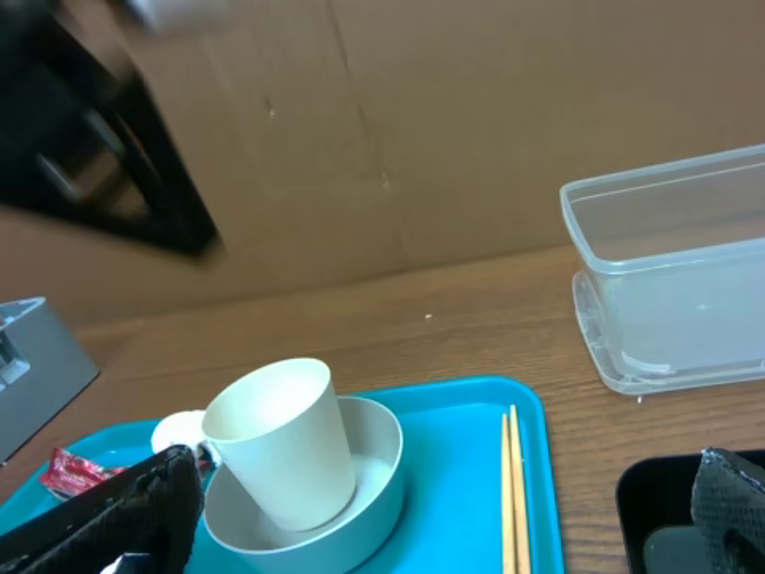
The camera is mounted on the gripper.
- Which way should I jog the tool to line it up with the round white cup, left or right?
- Left
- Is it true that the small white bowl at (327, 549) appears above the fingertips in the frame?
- No
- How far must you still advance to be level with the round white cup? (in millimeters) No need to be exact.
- 143 millimetres
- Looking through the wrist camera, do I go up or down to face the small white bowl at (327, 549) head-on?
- Down
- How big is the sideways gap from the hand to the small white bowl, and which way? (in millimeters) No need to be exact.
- Left 62 millimetres
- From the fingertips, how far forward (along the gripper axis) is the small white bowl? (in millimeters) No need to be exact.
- 115 millimetres
